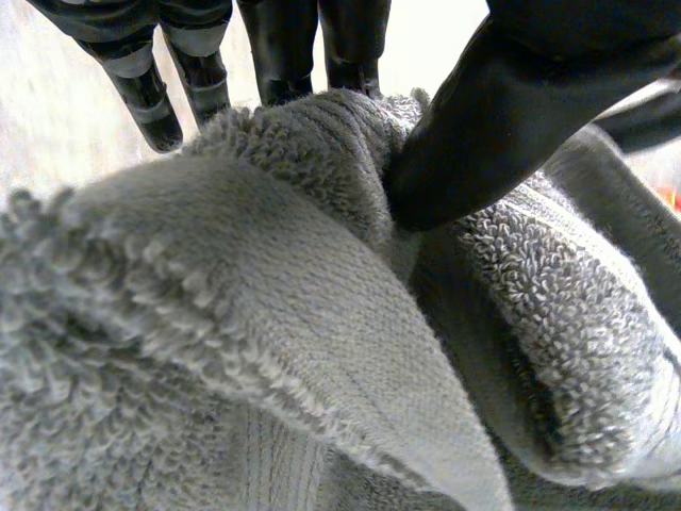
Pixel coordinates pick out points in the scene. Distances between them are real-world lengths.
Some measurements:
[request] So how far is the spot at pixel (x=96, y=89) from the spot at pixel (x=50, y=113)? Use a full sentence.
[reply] The direct distance between the spot at pixel (x=96, y=89) and the spot at pixel (x=50, y=113) works out to 2.5 inches.
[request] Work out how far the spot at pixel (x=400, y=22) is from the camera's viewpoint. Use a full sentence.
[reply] The camera sees the spot at pixel (x=400, y=22) at a depth of 30.4 inches.
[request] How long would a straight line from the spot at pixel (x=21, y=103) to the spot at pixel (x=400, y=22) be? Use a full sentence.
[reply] The vector from the spot at pixel (x=21, y=103) to the spot at pixel (x=400, y=22) has a length of 24.4 inches.
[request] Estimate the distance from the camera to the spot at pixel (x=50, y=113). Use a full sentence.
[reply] The image puts the spot at pixel (x=50, y=113) at a depth of 21.0 inches.
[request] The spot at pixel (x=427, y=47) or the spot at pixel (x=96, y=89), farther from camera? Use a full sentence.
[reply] Seen from the camera, of the spot at pixel (x=427, y=47) and the spot at pixel (x=96, y=89) the further one is the spot at pixel (x=427, y=47).
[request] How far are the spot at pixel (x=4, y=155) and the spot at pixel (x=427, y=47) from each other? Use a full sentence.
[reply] A straight line from the spot at pixel (x=4, y=155) to the spot at pixel (x=427, y=47) would be 28.2 inches long.
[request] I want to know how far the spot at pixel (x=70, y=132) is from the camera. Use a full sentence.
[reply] The spot at pixel (x=70, y=132) sits 21.7 inches from the camera.
